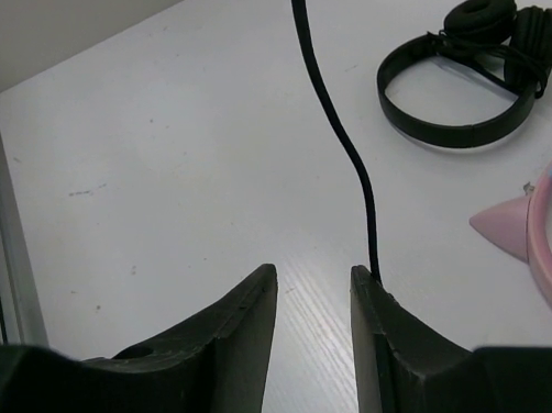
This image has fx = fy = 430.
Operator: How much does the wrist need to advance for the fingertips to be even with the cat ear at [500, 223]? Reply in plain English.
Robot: Around 12.2cm to go.
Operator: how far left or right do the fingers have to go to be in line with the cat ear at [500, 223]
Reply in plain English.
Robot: Looks like 13.2cm right.
